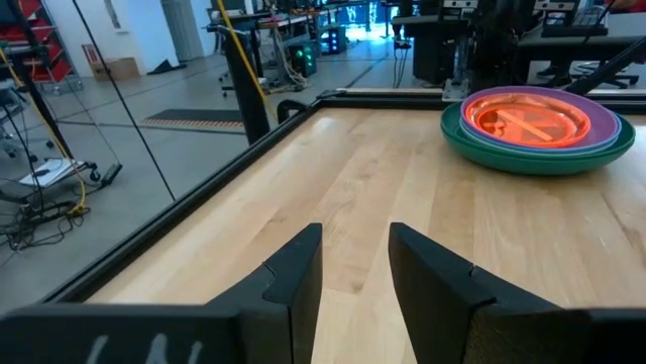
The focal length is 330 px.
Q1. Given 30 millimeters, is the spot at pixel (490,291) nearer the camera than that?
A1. No

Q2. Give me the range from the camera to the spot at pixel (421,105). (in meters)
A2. 0.722

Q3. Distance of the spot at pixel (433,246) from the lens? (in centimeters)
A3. 8.6

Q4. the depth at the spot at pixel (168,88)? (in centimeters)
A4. 529.8

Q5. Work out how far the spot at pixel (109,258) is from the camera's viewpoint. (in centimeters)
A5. 35.0

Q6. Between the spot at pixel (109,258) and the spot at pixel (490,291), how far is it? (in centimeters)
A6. 39.5

